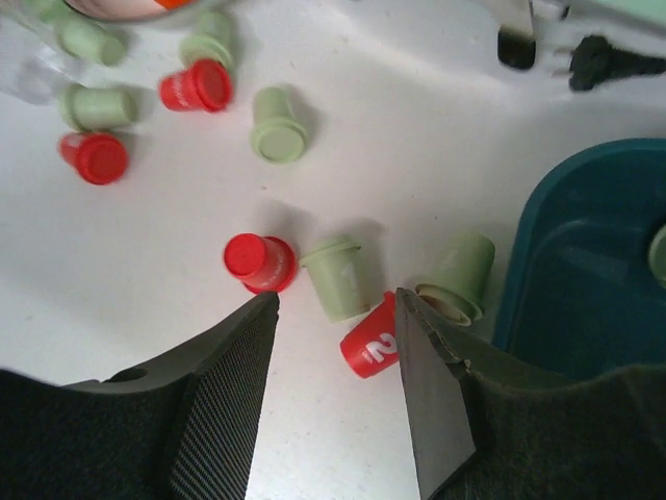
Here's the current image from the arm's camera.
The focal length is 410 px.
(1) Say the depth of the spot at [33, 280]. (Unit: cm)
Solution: 29.2 cm from the camera.
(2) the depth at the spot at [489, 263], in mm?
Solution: Around 209 mm.
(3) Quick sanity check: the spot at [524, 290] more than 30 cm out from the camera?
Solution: No
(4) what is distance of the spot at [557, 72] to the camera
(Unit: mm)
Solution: Approximately 248 mm.
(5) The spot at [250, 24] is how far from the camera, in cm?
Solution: Close to 31.1 cm.
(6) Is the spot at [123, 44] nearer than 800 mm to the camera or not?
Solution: Yes
